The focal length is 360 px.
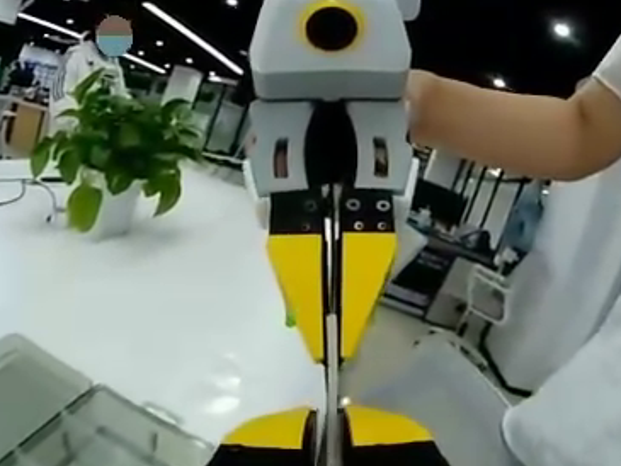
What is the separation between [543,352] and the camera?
171.6cm

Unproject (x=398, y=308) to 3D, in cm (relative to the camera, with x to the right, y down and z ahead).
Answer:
(78.3, 66.8, 306.6)

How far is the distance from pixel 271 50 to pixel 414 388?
0.30 meters

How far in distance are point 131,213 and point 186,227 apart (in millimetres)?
212

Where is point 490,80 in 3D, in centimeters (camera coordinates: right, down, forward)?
(218.4, -190.4, 373.1)

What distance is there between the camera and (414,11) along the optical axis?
15.5 cm

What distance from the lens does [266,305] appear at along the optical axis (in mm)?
616

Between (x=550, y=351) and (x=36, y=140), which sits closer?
(x=550, y=351)

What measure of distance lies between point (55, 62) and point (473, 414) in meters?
5.55

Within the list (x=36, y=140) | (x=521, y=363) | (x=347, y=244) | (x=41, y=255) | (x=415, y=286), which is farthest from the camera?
(x=36, y=140)

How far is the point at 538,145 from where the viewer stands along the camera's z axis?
10.79 inches

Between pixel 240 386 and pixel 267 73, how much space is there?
1.101 ft

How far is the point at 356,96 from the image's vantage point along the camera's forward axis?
0.17m

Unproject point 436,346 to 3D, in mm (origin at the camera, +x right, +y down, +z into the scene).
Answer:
(121, 108, 318)

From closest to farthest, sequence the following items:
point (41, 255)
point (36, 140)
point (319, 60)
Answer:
1. point (319, 60)
2. point (41, 255)
3. point (36, 140)

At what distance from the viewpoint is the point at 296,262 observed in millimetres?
128

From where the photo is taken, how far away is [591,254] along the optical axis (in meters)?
1.60

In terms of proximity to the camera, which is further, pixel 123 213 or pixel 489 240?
pixel 489 240

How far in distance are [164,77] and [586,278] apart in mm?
5721

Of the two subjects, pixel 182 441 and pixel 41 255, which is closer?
pixel 182 441

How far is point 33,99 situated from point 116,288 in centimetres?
491.0

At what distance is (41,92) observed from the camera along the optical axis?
352.8cm

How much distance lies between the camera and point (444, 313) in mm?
2877
